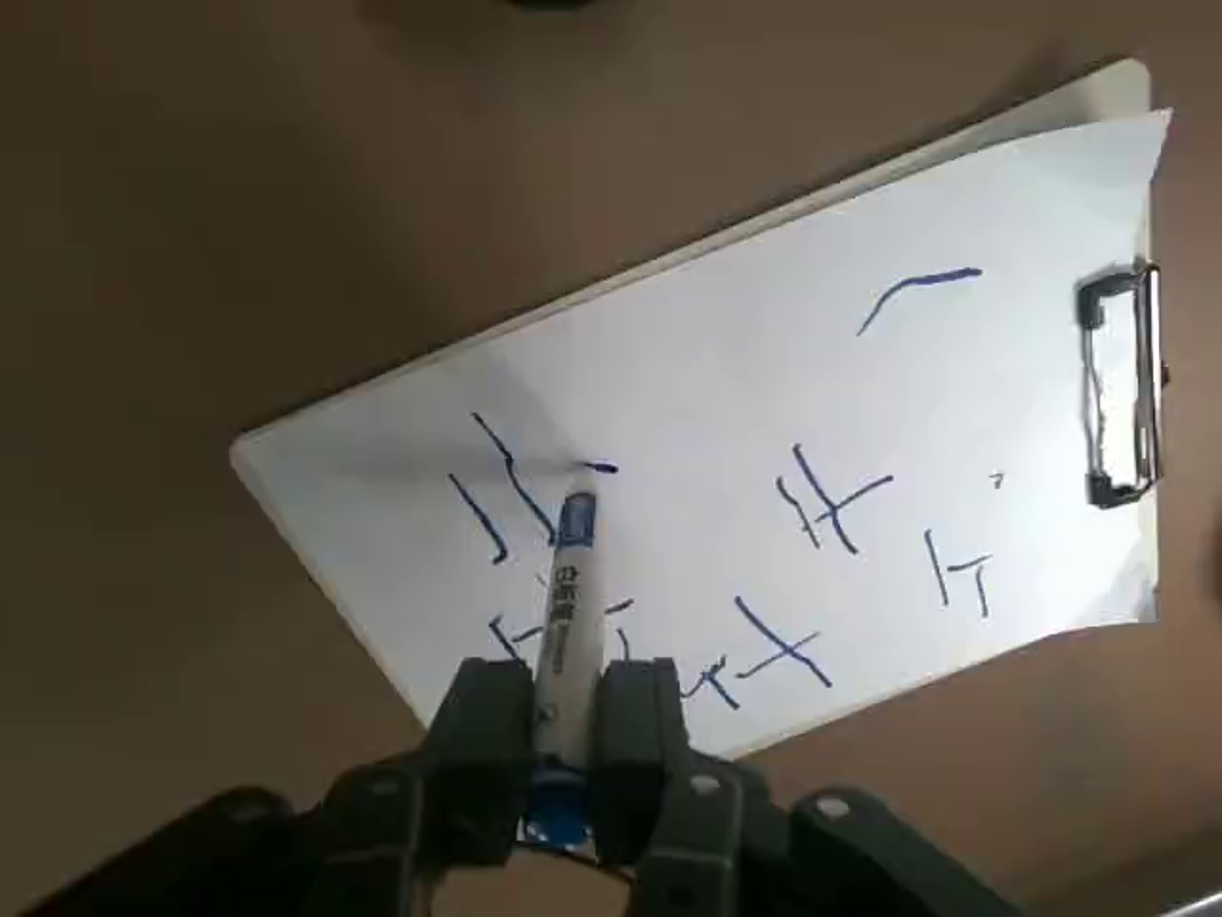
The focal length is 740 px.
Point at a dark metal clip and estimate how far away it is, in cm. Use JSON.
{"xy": [1125, 383], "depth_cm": 26.7}
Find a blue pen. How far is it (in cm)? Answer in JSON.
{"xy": [569, 619], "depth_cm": 15.5}
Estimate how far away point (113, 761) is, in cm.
28.2
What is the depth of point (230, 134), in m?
0.20
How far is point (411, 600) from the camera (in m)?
0.27
